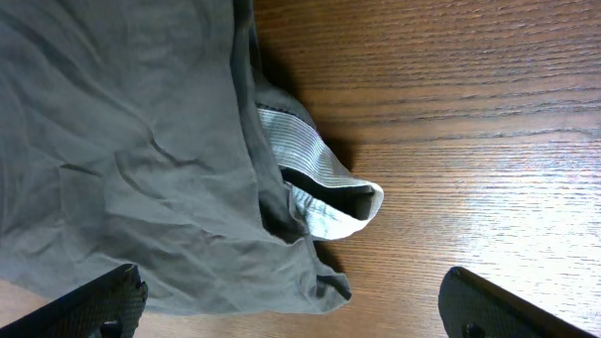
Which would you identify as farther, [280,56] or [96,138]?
[96,138]

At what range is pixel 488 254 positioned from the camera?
180 mm

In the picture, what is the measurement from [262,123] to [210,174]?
4.9cm

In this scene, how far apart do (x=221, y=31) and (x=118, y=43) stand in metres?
0.066

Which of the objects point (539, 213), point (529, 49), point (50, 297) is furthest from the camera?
point (50, 297)

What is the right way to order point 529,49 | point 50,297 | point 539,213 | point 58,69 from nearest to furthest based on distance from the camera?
point 529,49 → point 539,213 → point 58,69 → point 50,297

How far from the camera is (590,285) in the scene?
0.569 ft

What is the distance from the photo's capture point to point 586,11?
128mm

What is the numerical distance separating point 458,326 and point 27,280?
0.376 m

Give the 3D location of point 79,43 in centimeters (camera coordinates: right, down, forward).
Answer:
(-13.1, -7.5, 18.5)

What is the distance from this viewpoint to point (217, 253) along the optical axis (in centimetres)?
22.7

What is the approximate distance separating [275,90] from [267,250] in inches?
4.17

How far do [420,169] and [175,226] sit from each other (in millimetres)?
169

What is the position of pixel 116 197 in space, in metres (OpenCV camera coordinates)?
(-0.133, 0.021, 0.228)

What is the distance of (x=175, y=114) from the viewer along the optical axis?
0.187m

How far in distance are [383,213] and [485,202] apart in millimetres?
52

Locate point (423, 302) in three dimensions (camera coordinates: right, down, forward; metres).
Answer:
(0.077, 0.084, 0.204)

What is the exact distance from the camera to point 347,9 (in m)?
0.146

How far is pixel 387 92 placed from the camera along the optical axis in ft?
0.516

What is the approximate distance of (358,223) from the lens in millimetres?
177

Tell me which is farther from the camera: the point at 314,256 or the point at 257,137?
the point at 314,256

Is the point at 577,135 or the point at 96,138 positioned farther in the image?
the point at 96,138

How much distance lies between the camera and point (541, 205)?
0.162m
